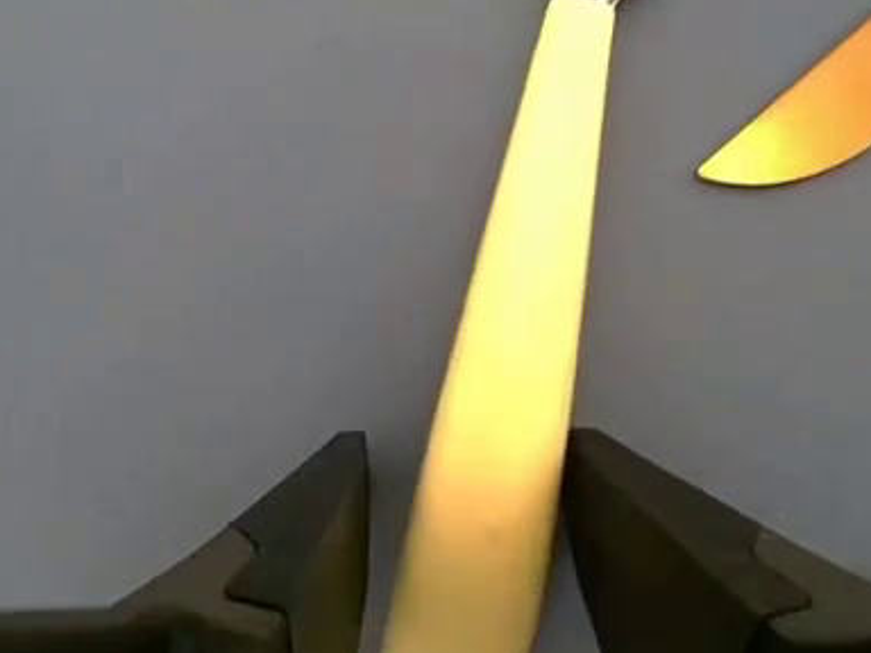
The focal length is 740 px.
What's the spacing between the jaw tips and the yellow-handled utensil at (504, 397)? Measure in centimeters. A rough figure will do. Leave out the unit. 2
